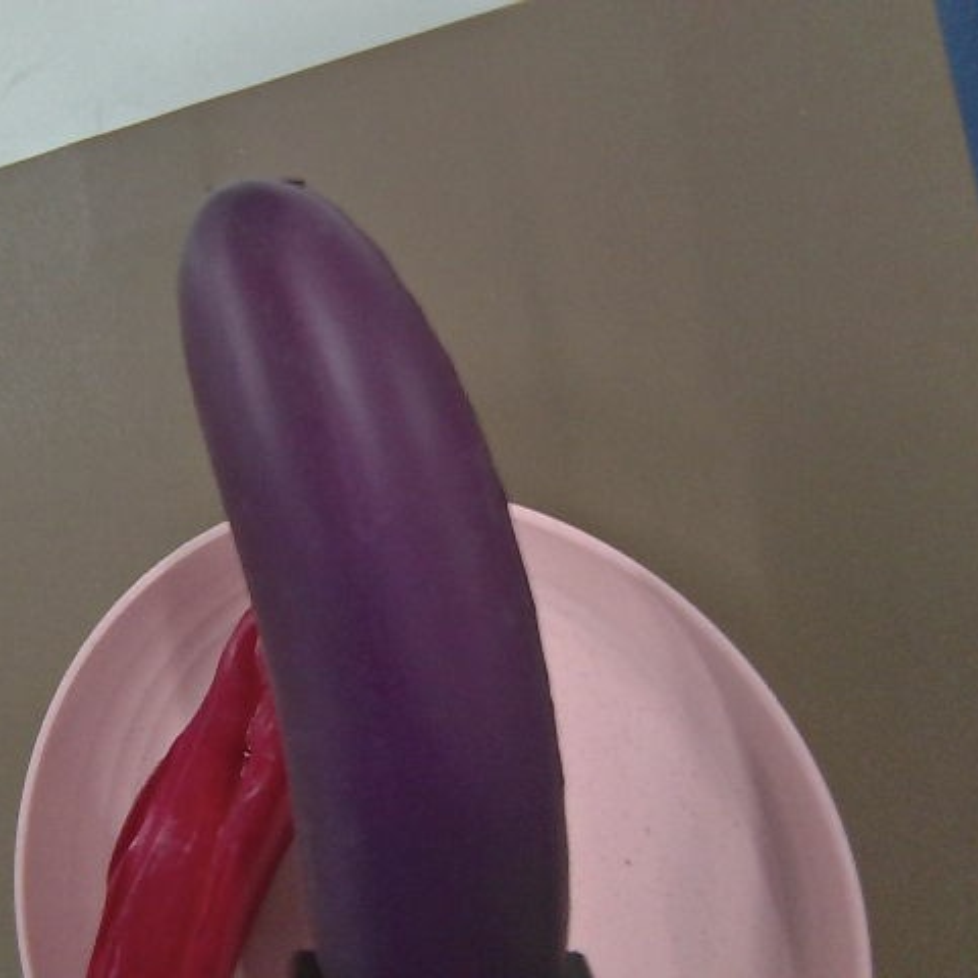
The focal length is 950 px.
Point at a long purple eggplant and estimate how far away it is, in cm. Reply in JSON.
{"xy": [361, 490], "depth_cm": 9.5}
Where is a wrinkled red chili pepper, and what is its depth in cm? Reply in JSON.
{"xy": [202, 840], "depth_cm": 22.5}
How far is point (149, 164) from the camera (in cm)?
28.0
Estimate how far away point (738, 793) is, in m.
0.211
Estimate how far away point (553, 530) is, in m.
0.209
